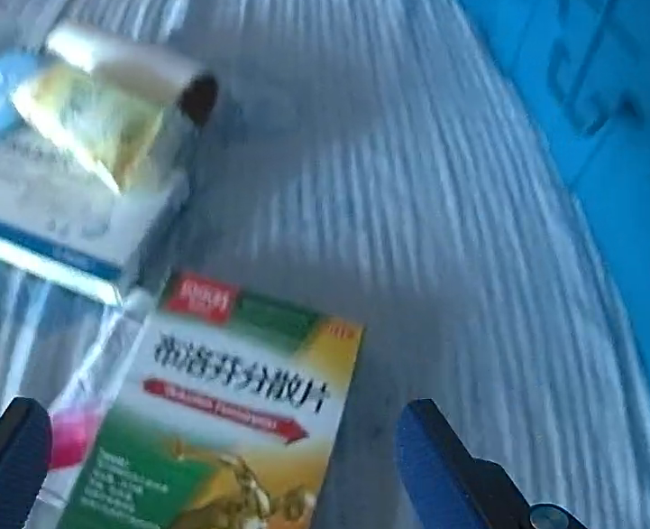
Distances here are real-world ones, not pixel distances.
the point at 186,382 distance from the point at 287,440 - 0.044 m
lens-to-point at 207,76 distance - 0.271 m
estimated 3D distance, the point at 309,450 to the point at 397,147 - 0.184 m
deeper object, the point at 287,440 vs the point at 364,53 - The point at 364,53
